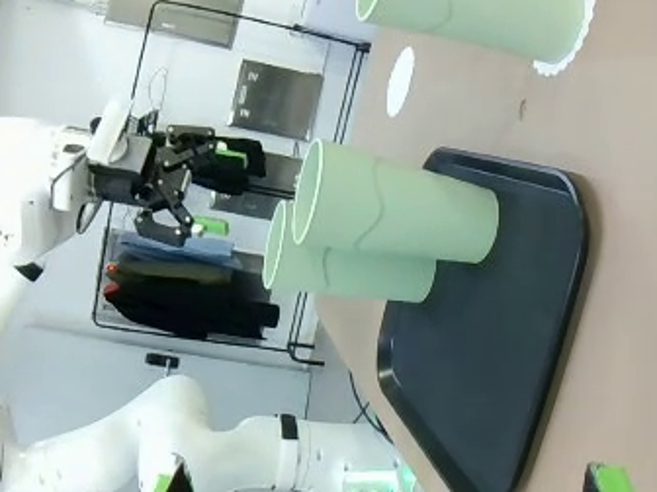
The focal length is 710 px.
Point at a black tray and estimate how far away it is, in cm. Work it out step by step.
Position in the image: (470, 358)
Opposite edges: (438, 469), (522, 162)
Span in the image = sqrt((522 - 438)^2 + (469 - 162)^2) = 318 px
Actual span: about 26.5 cm
Distance = focal length * actual span / span in the image = 710 * 26.5 / 318 = 59.2 cm
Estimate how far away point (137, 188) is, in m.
0.76
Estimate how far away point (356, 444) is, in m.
1.04
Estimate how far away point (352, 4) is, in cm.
406.9
